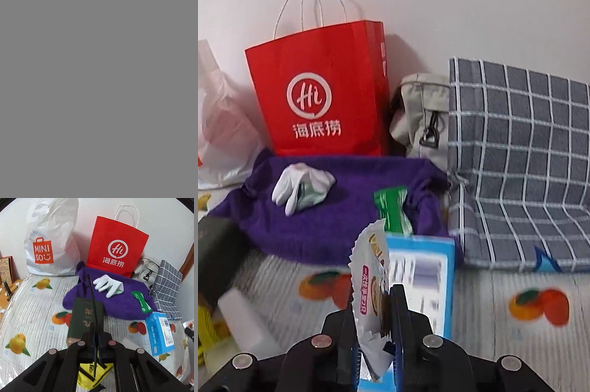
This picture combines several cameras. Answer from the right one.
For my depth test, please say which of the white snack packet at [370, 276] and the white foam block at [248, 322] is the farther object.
The white foam block
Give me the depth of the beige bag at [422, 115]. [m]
0.418 m
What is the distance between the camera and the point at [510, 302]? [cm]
24.7 cm
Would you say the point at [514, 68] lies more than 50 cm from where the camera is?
No
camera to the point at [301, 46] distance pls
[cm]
34.7 cm
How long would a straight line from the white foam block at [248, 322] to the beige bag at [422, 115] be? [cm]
38.9 cm
